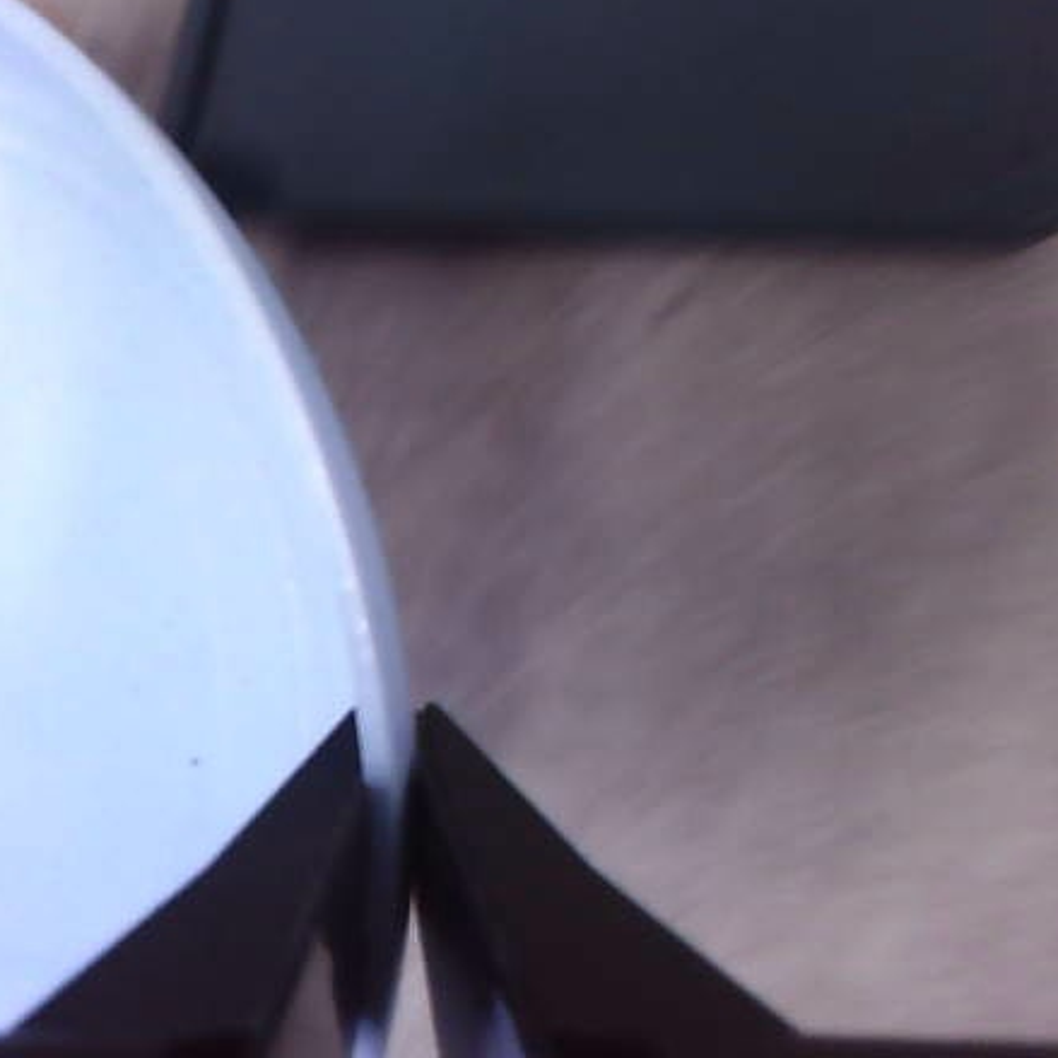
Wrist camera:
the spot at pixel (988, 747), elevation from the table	0.0 inches.
